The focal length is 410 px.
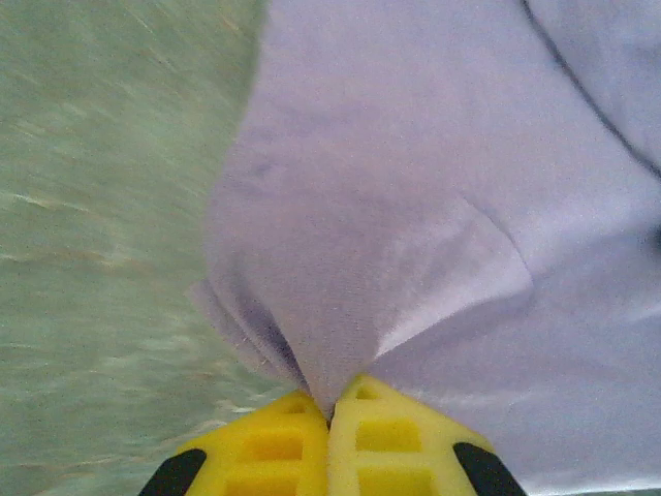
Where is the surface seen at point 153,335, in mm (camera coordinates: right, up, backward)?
(-63, -31, -147)

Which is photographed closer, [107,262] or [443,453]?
[443,453]

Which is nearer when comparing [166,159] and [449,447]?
[449,447]

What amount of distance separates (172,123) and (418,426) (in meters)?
0.12

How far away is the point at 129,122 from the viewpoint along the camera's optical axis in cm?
14.1

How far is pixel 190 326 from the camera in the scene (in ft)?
0.48

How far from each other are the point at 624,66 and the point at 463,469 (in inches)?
6.32

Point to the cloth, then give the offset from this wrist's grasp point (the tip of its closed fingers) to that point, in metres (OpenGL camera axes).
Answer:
(413, 207), offset (0.031, 0.050, -0.055)

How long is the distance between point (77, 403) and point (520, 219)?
0.18 m

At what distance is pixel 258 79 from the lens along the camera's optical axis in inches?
5.55

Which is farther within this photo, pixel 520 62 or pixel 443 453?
pixel 520 62

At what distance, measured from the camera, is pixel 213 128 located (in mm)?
142

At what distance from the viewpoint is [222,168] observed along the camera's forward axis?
0.469 feet

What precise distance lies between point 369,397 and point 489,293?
8.6cm

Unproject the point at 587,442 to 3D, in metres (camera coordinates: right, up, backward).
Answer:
(0.098, -0.073, -0.151)

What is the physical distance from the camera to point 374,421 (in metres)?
0.07

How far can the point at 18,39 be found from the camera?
13.8 cm

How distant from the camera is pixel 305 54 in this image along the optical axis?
142 mm
